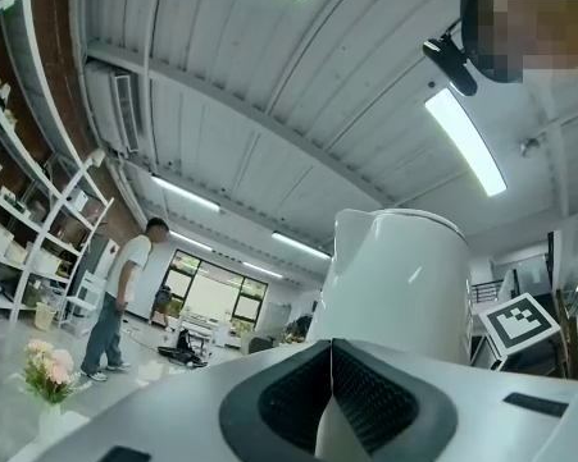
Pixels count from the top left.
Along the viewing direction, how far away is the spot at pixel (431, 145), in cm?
Its depth is about 158.6 cm.

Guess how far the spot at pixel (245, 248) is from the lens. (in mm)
5413 mm, roughly.

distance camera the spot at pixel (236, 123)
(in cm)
About 220.3 cm from the camera.

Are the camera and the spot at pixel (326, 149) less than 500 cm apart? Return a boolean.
True

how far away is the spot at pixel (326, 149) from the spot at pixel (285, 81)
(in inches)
Roughly 33.3 in in a straight line.

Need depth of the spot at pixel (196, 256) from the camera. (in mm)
Around 5821 mm.

